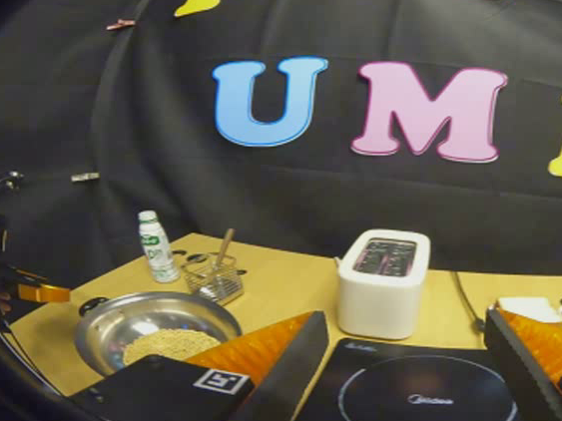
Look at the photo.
<question>What is the depth value of the cooktop at (424, 408)? Give it in inches. Digits only.</question>
<answer>9</answer>
<question>Find the toaster and give the pixel.</question>
<answer>(382, 283)</answer>
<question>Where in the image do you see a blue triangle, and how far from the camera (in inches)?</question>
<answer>no blue triangle visible</answer>
